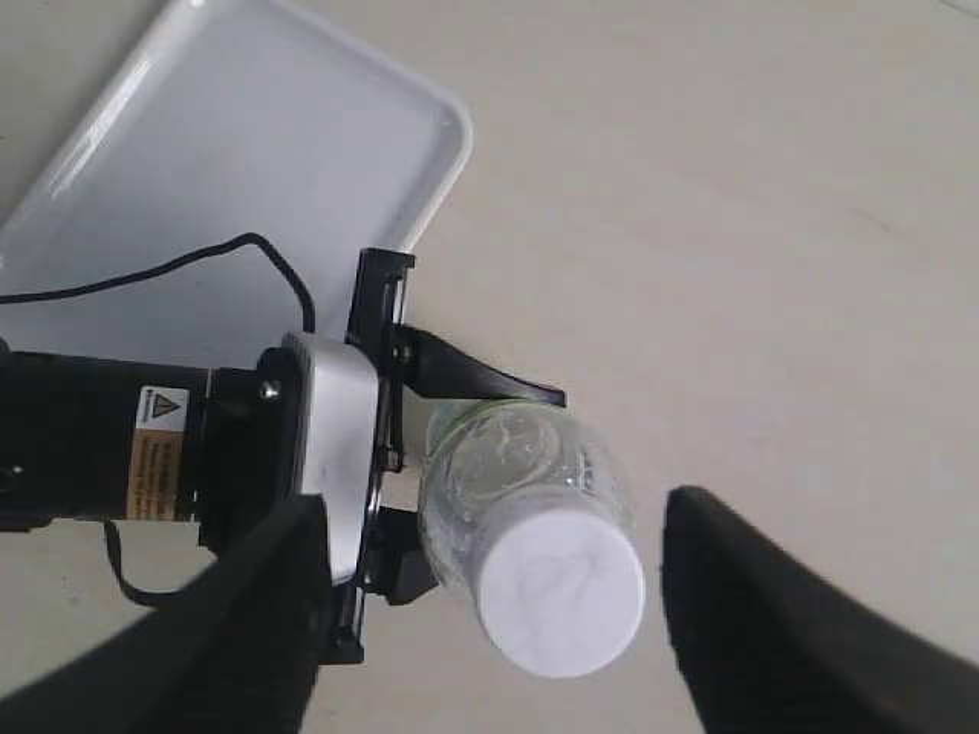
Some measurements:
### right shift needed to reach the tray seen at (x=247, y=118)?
no

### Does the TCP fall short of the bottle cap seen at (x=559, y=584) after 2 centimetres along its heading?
yes

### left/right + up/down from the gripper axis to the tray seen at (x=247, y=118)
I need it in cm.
13.0 centimetres left and 4.0 centimetres up

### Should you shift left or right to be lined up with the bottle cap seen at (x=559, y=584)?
right

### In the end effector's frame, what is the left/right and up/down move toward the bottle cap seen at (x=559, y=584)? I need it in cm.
1.5 centimetres right and 3.9 centimetres down

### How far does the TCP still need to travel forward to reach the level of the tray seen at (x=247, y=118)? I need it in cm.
~33.4 centimetres

